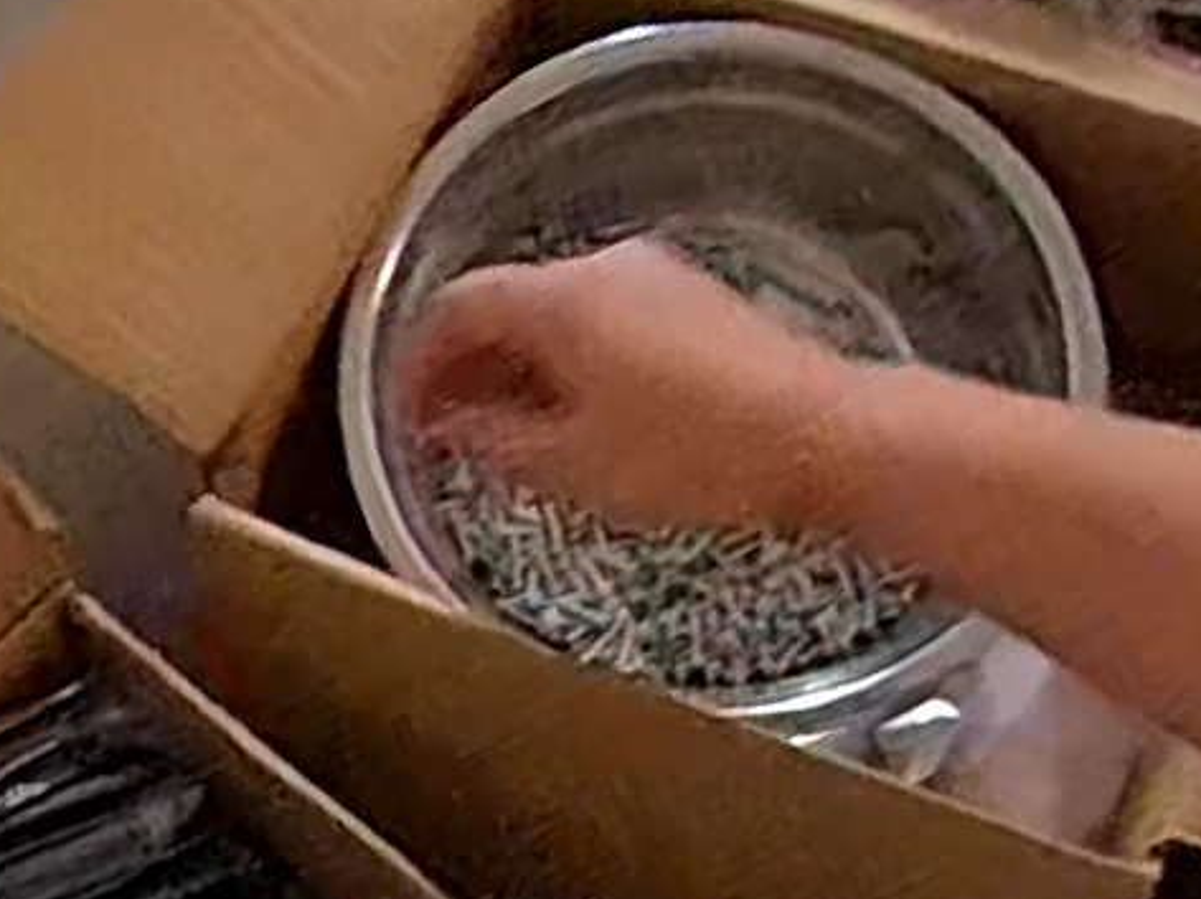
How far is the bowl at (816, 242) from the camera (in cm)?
64.5
